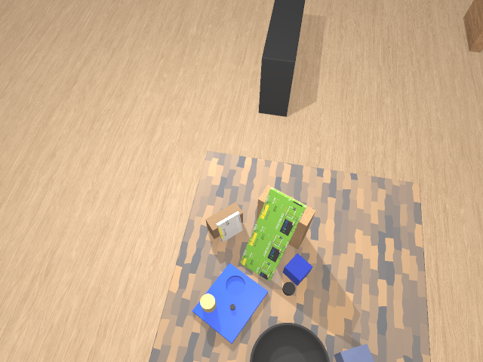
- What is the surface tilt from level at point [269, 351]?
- 22°
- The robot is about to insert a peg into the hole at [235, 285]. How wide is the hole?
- 2 inches
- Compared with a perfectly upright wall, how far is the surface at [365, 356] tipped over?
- 90°
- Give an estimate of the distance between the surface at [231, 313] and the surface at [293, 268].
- 7 inches
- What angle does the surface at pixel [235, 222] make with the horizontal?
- 78°
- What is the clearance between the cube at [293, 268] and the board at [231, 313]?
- 2 inches
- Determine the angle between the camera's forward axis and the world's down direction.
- 30°
